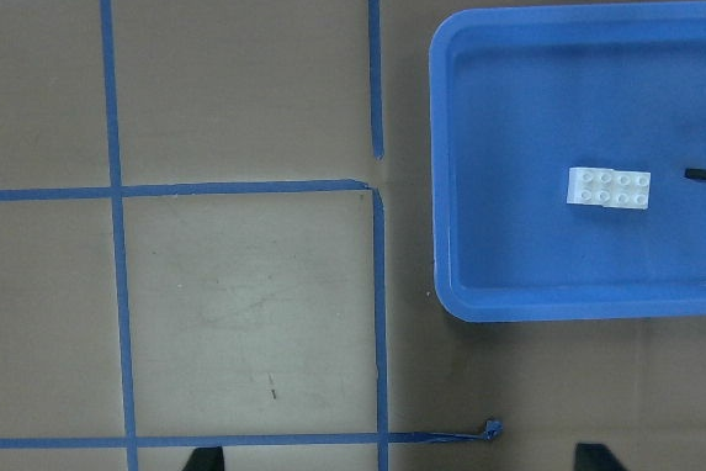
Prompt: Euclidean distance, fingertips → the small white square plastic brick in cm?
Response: 41.6 centimetres.

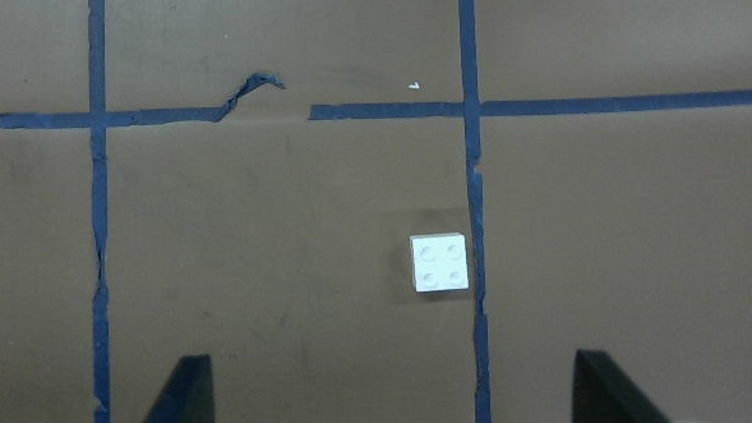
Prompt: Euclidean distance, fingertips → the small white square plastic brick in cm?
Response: 20.1 centimetres.

